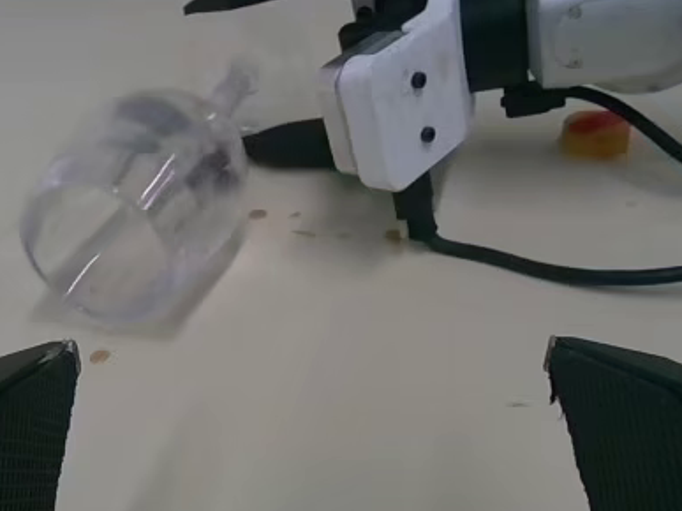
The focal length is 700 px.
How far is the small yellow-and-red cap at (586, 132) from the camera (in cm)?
32.4
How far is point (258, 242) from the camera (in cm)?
30.3
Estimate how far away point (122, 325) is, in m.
0.270
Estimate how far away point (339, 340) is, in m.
0.254
